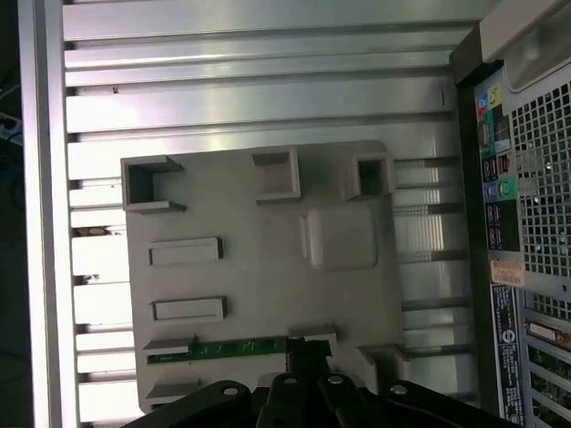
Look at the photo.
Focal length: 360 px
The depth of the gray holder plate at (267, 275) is 29.0 cm.
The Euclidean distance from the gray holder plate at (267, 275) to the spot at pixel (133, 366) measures 13.3 cm.
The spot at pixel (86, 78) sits 30.3 cm from the camera.
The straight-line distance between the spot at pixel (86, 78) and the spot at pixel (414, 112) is 28.0 cm.
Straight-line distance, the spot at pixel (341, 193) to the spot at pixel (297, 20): 15.4 cm.
